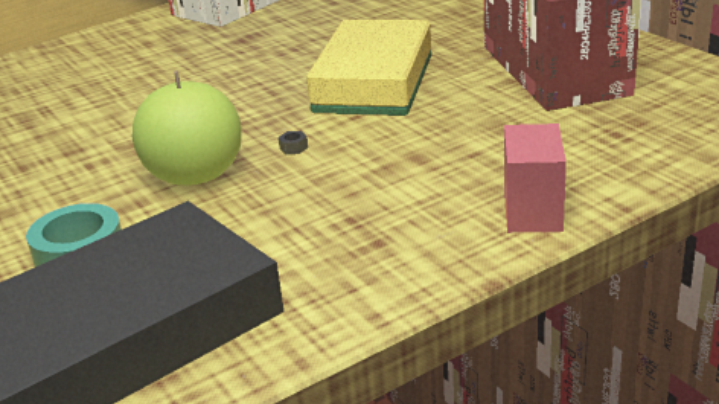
Query: the depth at the box located at 561,23? No need to be exact.
Result: around 23 in
Query: Would you say the nut located at 293,142 or pixel 268,270 is farther from the camera?
Result: the nut located at 293,142
Query: Which is the closer of the two, pixel 89,205 or pixel 575,95?
Result: pixel 89,205
Query: How far does pixel 89,11 lie from the point of view of this shot? No need to be exact.
Result: around 33 in
